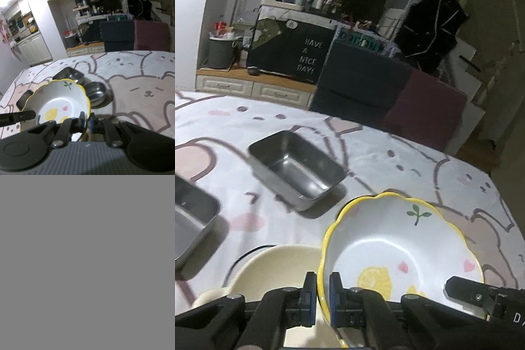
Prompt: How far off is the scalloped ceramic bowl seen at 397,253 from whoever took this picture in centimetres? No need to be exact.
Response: ~21 centimetres

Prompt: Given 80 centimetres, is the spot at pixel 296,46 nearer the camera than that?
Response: No

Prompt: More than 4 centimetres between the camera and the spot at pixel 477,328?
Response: Yes

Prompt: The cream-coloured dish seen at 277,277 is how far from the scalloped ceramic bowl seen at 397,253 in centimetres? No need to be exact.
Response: ~12 centimetres

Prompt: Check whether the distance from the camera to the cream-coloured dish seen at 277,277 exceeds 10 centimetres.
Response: Yes

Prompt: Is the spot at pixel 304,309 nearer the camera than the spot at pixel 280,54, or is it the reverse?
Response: The spot at pixel 304,309

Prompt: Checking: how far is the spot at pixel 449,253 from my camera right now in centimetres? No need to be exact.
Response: ~21 centimetres

